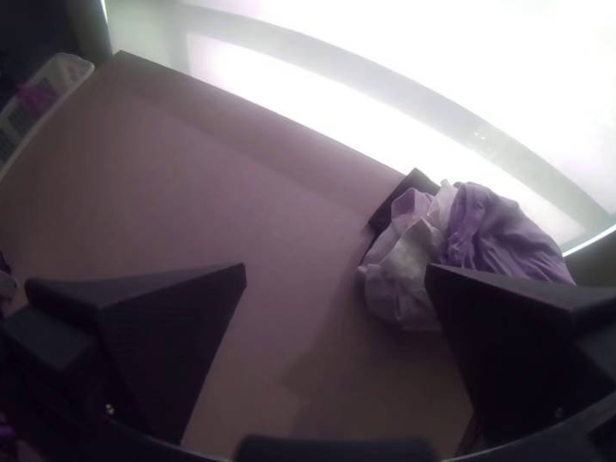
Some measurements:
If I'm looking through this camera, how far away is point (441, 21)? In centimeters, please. 36.5 cm
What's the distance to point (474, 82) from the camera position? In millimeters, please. 429 mm
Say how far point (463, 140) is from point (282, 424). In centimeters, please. 64.6 cm
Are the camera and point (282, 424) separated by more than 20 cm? yes
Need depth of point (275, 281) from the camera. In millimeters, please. 467 mm
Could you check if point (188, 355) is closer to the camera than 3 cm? no
